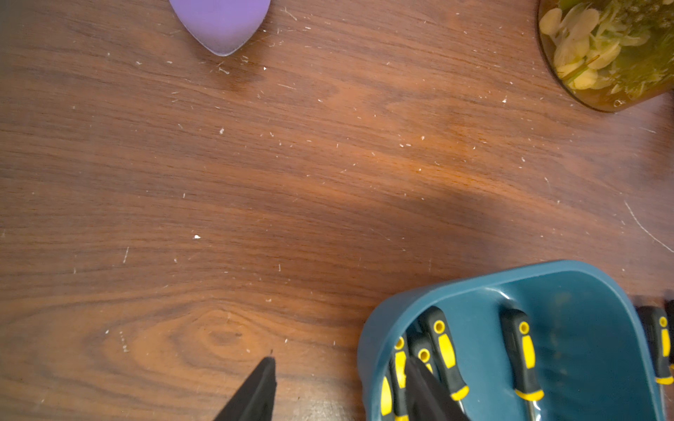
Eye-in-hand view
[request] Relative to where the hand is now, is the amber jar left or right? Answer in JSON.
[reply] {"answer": "right"}
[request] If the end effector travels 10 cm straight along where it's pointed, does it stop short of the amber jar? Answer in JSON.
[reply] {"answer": true}
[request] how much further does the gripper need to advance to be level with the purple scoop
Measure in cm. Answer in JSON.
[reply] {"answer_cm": 13.7}
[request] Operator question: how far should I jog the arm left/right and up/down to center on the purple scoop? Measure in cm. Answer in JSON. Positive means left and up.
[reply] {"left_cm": 7.6, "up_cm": 13.1}
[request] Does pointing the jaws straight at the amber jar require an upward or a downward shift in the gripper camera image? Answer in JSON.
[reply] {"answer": "up"}
